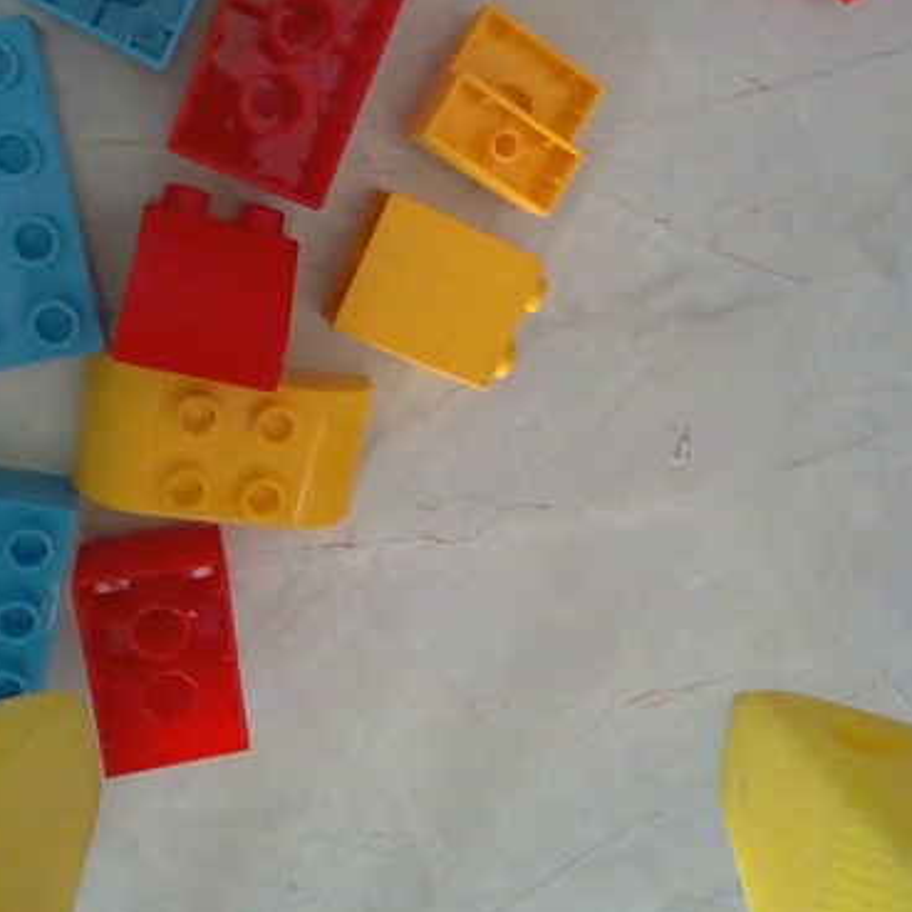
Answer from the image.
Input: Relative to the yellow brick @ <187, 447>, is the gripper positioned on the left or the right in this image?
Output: right
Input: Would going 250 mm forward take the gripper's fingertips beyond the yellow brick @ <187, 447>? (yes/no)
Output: yes
